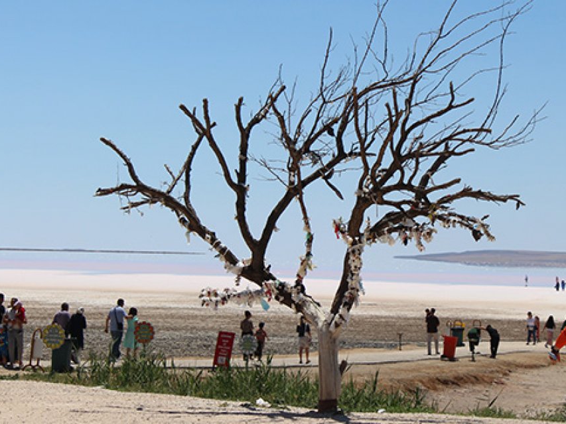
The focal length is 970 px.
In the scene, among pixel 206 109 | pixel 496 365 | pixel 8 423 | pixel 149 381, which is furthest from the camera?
pixel 496 365

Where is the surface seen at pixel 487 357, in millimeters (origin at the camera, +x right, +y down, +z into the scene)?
(6466, 4609, 30571)

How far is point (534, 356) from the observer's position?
3220cm

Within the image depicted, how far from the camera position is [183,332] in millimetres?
37411

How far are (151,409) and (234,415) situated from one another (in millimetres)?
1265

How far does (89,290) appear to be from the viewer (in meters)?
74.5

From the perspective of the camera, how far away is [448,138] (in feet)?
43.8

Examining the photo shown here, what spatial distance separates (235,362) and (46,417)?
13.6 metres

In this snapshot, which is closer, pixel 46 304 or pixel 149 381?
pixel 149 381

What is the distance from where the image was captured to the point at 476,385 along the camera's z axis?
85.4ft

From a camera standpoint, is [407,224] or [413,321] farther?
[413,321]

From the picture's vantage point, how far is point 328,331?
1269 cm

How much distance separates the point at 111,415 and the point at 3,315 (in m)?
12.0

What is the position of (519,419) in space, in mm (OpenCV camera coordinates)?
(3445, 3024, 14076)

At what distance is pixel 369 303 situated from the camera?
2524 inches

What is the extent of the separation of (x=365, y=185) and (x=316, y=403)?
13.7ft

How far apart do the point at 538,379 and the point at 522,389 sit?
2.40m

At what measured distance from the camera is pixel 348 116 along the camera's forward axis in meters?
13.5

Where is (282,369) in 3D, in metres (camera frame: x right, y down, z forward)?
(-0.01, 3.66, 22.60)

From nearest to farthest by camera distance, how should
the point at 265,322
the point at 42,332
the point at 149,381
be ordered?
the point at 149,381, the point at 42,332, the point at 265,322

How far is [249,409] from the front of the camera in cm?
1381

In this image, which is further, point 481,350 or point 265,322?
point 265,322

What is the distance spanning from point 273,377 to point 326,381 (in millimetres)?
4060
